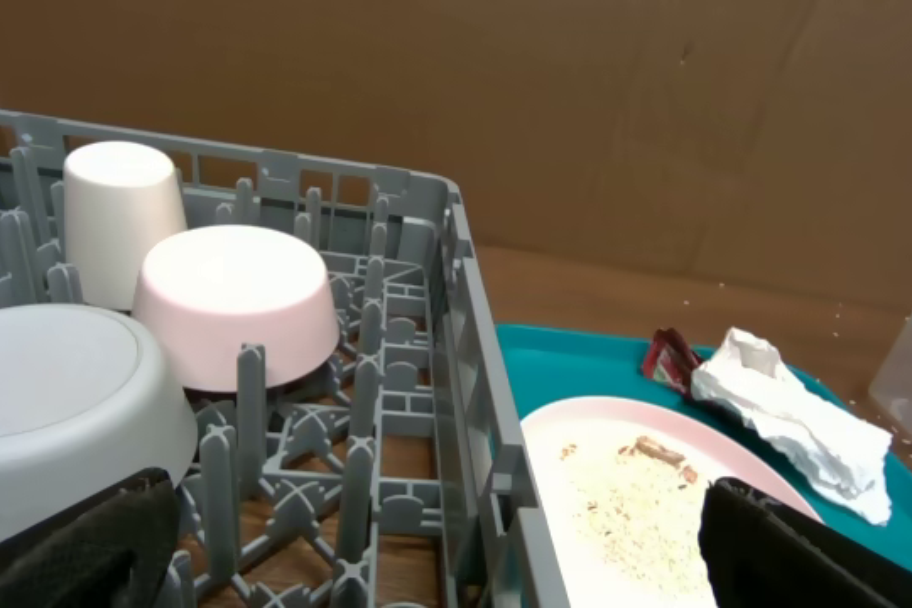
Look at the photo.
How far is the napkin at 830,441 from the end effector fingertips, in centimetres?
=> Something like 37.9 centimetres.
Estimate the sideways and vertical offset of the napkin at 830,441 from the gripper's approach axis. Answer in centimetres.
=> It's 26.0 centimetres right and 17.0 centimetres down in the gripper's frame.
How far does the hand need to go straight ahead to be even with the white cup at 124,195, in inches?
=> Approximately 9.3 inches.
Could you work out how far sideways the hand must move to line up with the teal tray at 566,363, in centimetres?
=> Roughly 10.0 centimetres right.
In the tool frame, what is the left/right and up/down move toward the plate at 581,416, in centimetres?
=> Aligning the claw with the plate at 581,416 in the tool frame takes 9.0 centimetres right and 14.5 centimetres down.
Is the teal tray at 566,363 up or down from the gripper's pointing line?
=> The gripper should go down.
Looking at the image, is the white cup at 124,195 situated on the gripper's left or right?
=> Easy: left.
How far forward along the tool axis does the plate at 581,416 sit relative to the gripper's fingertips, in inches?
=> Roughly 8.4 inches ahead of the tips.
